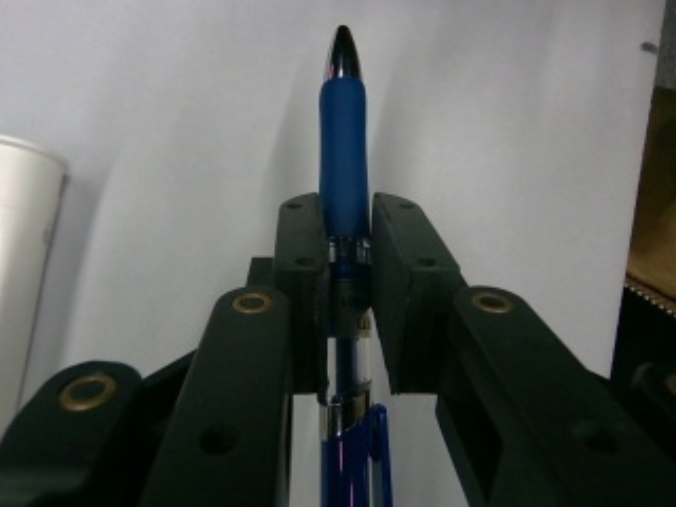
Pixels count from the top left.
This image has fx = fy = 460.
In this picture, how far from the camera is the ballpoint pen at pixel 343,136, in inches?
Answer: 3.8 in
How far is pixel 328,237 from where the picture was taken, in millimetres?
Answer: 93 mm
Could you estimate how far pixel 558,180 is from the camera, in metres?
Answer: 0.152 m
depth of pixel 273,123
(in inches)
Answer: 5.8 in
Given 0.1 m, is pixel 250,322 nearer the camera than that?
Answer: yes
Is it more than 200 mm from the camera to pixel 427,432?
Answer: no
